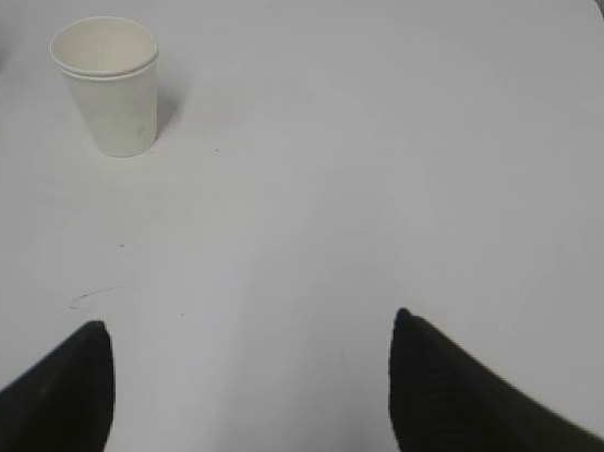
How far apart are the fingertips and the cup (centimeters)? -> 30.5cm.
